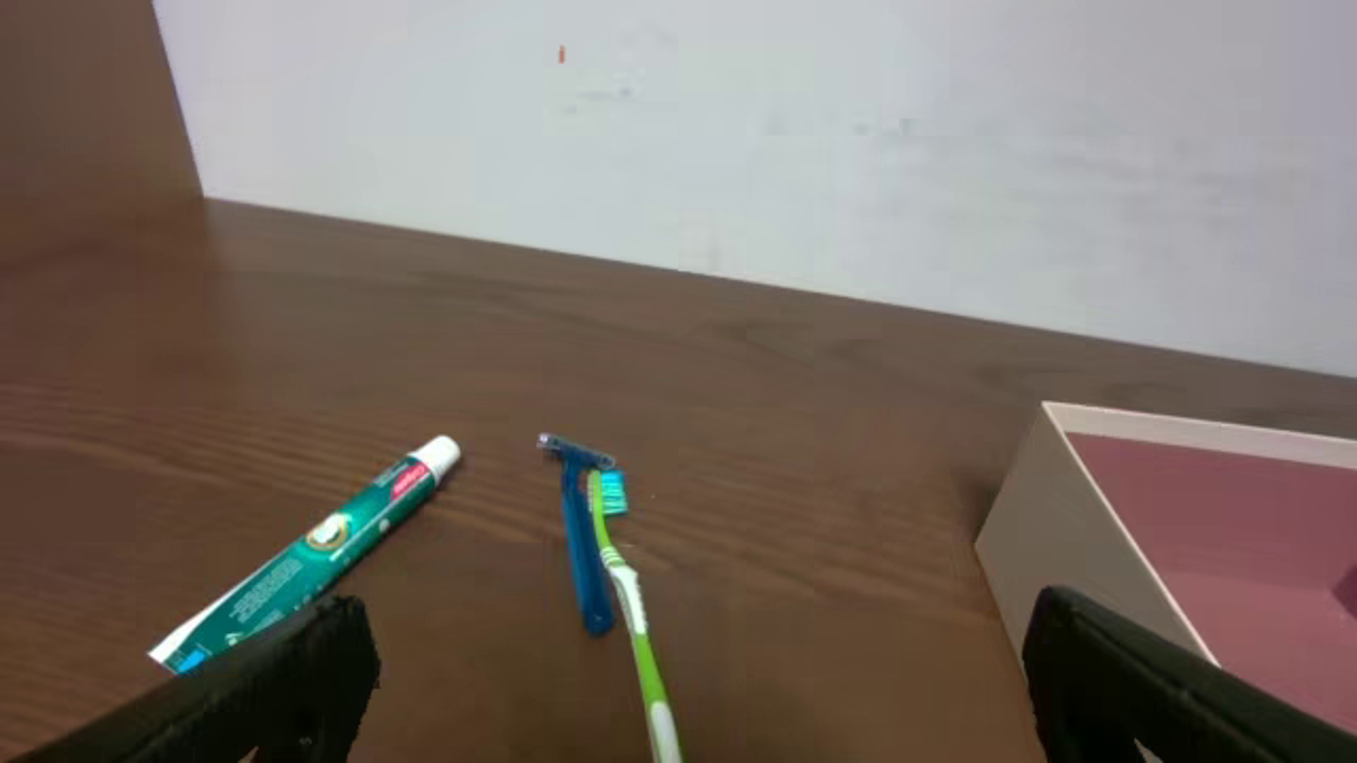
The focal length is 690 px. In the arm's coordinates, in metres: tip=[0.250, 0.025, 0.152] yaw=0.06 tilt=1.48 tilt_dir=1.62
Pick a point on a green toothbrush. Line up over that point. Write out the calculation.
Green toothbrush: pixel (605, 480)
Spot straight below the gripper: below the picture
Gap right in the picture ≈ -0.021 m
Gap up in the picture ≈ 0.215 m
Picture right, in the arm's axes = (cos(yaw), sin(yaw)) = (cos(0.06), sin(0.06)) = (0.998, 0.060)
Picture up, in the arm's axes = (-sin(yaw), cos(yaw)) = (-0.060, 0.998)
Move = gap right * picture right + gap up * picture up = -0.021 * (0.998, 0.060) + 0.215 * (-0.060, 0.998) = (-0.034, 0.213) m
New position = tip + move = (0.250, 0.025) + (-0.034, 0.213) = (0.216, 0.238) m
Length of the move = sqrt((-0.034)^2 + 0.213^2) = 0.216 m
Lined up to begin with (within 0.02 m)? 0.216 >= 0.02, so no
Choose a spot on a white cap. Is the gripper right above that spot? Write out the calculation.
White cap: pixel (439, 452)
Spot straight below the gripper: below the picture
Gap right in the picture ≈ -0.105 m
Gap up in the picture ≈ 0.213 m
Picture right, in the arm's axes = (cos(yaw), sin(yaw)) = (cos(0.06), sin(0.06)) = (0.998, 0.060)
Picture up, in the arm's axes = (-sin(yaw), cos(yaw)) = (-0.060, 0.998)
Move = gap right * picture right + gap up * picture up = -0.105 * (0.998, 0.060) + 0.213 * (-0.060, 0.998) = (-0.118, 0.206) m
New position = tip + move = (0.250, 0.025) + (-0.118, 0.206) = (0.132, 0.231) m
Length of the move = sqrt((-0.118)^2 + 0.206^2) = 0.237 m
Lined up (within 0.02 m)? 0.237 >= 0.02, so no
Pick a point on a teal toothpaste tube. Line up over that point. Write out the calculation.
Teal toothpaste tube: pixel (300, 573)
Spot straight below the gripper: below the picture
Gap right in the picture ≈ -0.139 m
Gap up in the picture ≈ 0.135 m
Picture right, in the arm's axes = (cos(yaw), sin(yaw)) = (cos(0.06), sin(0.06)) = (0.998, 0.060)
Picture up, in the arm's axes = (-sin(yaw), cos(yaw)) = (-0.060, 0.998)
Move = gap right * picture right + gap up * picture up = -0.139 * (0.998, 0.060) + 0.135 * (-0.060, 0.998) = (-0.147, 0.126) m
New position = tip + move = (0.250, 0.025) + (-0.147, 0.126) = (0.103, 0.151) m
Length of the move = sqrt((-0.147)^2 + 0.126^2) = 0.194 m
Lined up to begin with (within 0.02 m)? 0.194 >= 0.02, so no
